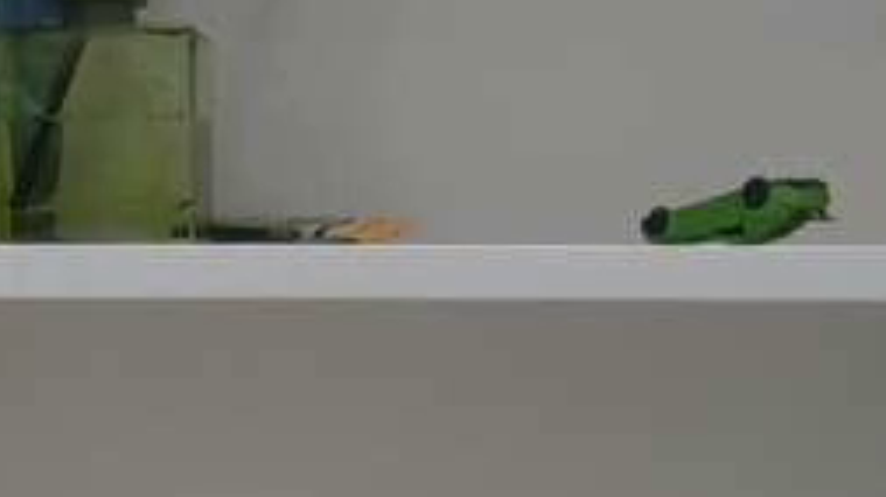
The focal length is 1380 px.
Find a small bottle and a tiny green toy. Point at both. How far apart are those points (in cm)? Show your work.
Small bottle: at (99, 99), depth ≈ 57.4 cm
Tiny green toy: at (768, 208), depth ≈ 58.0 cm
Difference in the image plane ≈ 28.5 cm
Depth difference = 58.0 - 57.4 = 0.6 cm
Straight-line distance = sqrt(difference in the image plane^2 + depth difference^2) = sqrt(28.5^2 + 0.6^2) = 28.5 cm
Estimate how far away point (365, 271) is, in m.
0.46
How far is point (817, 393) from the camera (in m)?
0.70
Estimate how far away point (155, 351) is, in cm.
71.8
